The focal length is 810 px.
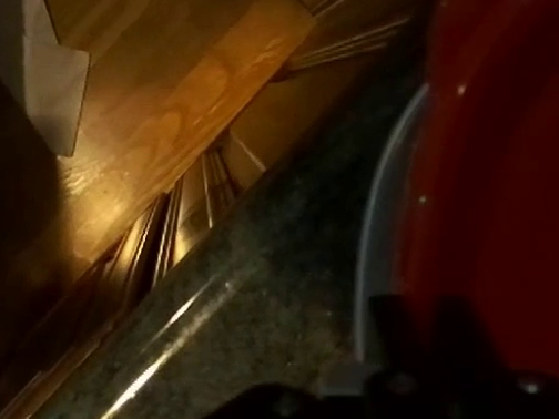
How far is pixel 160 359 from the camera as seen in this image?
0.893 feet

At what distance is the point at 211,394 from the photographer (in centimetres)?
27.5

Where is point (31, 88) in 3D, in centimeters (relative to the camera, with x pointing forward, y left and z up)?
(115.6, 34.9, 16.9)

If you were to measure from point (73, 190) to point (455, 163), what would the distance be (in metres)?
1.04

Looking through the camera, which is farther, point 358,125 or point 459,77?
point 358,125

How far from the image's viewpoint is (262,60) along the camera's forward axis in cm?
116.1

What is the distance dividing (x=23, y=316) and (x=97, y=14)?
0.44 m

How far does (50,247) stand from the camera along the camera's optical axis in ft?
3.85

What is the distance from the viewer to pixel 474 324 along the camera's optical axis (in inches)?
6.11

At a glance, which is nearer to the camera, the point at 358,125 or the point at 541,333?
the point at 541,333

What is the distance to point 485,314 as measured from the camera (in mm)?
203

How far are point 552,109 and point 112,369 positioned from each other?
0.16m

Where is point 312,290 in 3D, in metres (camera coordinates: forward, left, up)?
(0.273, -0.011, -0.028)

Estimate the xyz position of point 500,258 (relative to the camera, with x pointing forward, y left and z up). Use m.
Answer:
(0.204, -0.055, -0.013)

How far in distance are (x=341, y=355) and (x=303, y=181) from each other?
61 mm

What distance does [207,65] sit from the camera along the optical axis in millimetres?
1166

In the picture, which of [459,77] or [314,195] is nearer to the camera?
[459,77]

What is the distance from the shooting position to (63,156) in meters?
1.17

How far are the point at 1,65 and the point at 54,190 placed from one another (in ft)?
0.61

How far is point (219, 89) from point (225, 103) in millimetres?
22

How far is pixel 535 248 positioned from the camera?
0.674ft
